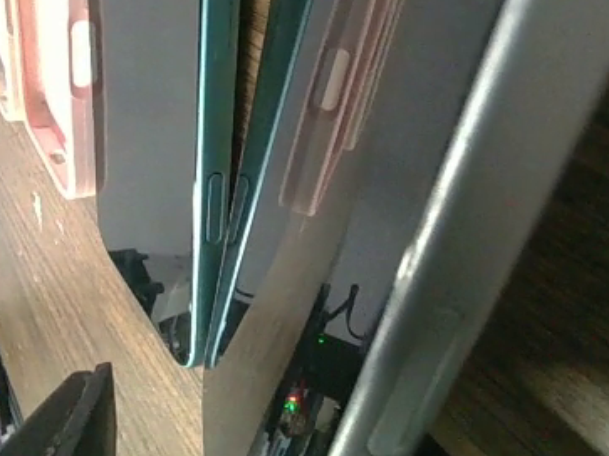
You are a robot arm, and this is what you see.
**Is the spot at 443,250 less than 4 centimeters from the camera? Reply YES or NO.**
NO

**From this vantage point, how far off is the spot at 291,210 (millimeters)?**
113 millimeters

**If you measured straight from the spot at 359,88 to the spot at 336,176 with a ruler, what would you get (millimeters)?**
14 millimeters

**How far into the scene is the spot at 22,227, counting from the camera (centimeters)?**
35.6 centimeters

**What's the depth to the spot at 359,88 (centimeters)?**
8.7 centimeters

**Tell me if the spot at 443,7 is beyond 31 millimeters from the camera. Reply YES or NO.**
YES

